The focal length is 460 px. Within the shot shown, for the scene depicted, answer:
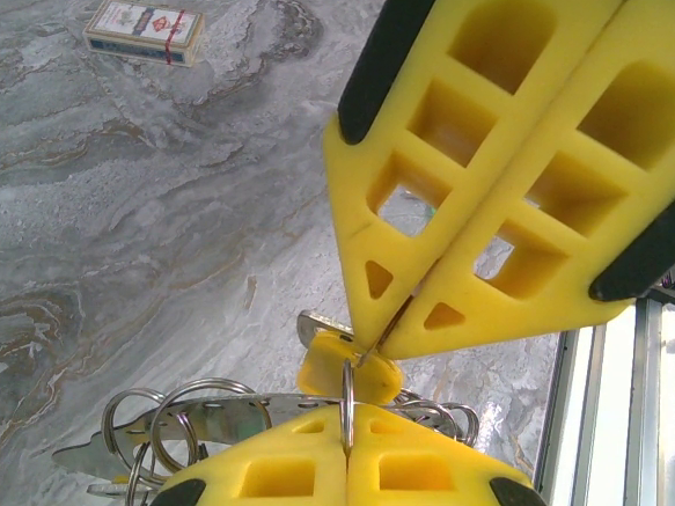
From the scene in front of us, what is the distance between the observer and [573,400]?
0.281 metres

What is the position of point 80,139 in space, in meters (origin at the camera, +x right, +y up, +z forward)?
(-0.192, 0.085, 0.338)

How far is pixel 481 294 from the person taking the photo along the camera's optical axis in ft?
0.232

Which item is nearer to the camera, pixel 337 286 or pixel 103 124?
pixel 337 286

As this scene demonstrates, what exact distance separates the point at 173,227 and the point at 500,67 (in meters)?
0.274

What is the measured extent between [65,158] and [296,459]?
0.333m

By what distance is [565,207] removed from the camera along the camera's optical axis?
0.073 meters

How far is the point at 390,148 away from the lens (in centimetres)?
6.8

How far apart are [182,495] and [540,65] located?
74mm

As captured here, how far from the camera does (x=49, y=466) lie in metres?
0.217

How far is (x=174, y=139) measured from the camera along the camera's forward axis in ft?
1.156

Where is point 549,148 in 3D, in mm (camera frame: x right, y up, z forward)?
(29, 14, 61)

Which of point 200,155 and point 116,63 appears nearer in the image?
point 200,155

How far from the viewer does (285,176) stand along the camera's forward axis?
0.349 m

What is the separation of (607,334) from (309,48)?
0.364m

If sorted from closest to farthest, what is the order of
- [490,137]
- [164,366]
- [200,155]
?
[490,137]
[164,366]
[200,155]

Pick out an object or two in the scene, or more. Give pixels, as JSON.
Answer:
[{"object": "yellow-headed key", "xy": [350, 371]}, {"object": "metal strip", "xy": [228, 413]}, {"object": "keyring", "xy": [349, 394]}]

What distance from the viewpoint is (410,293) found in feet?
0.244
